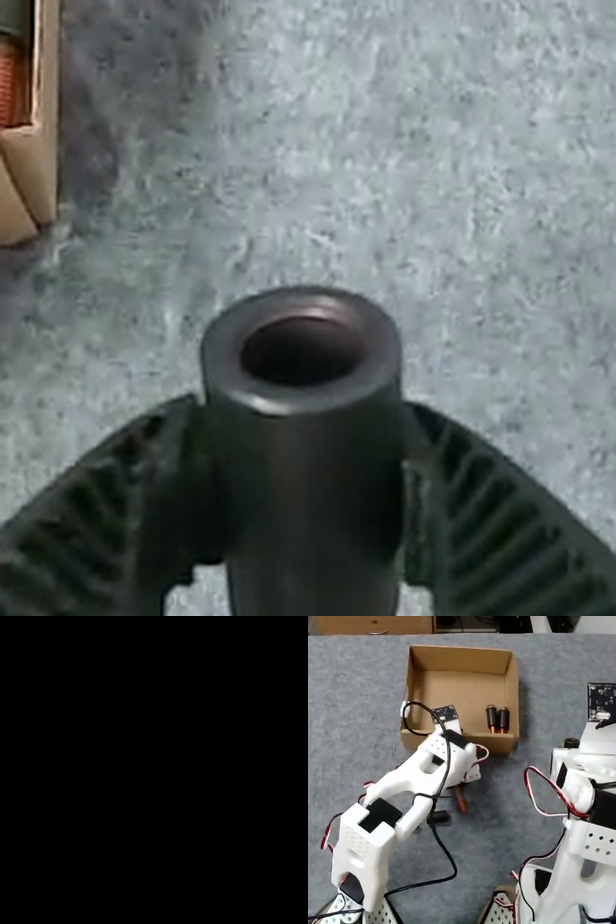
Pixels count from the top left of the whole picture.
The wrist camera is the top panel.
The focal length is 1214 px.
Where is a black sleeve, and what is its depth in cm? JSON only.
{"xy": [309, 550], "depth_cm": 12.3}
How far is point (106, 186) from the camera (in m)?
0.29
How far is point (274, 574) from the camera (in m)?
0.12
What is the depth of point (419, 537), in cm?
11.9
